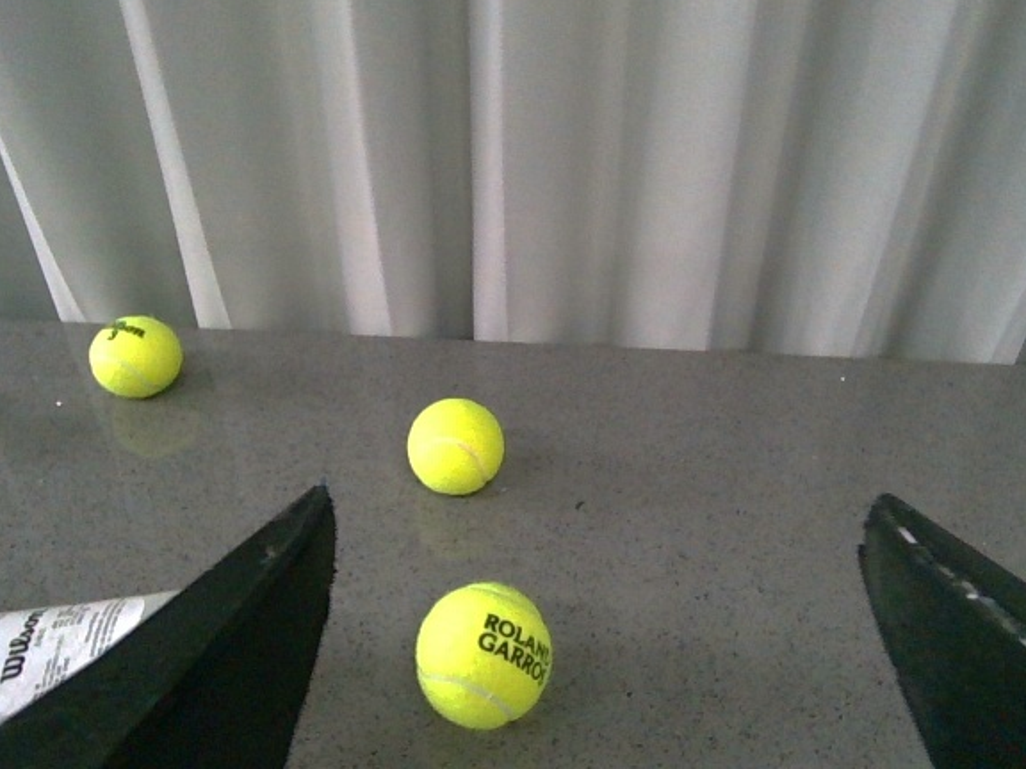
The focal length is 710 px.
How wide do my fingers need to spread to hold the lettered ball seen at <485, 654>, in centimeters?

Approximately 6 cm.

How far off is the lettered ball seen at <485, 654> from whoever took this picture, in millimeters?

317 mm or so.

